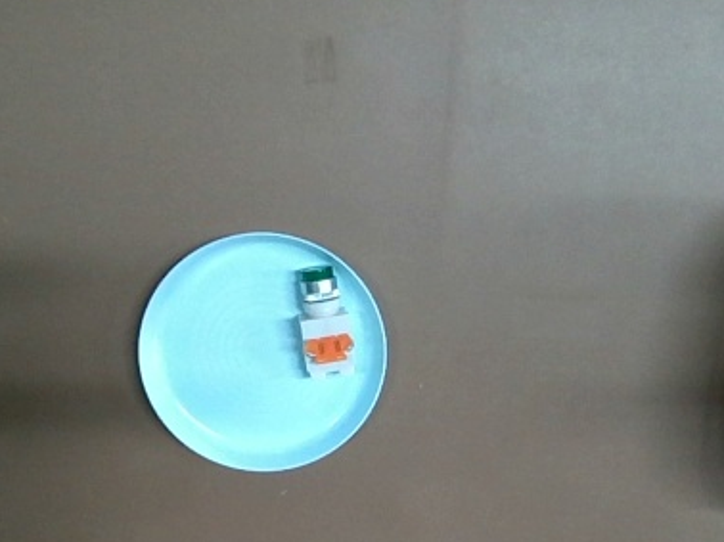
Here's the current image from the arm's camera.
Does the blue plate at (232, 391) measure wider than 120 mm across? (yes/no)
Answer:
Yes.
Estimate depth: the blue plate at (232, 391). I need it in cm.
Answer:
57.1 cm.
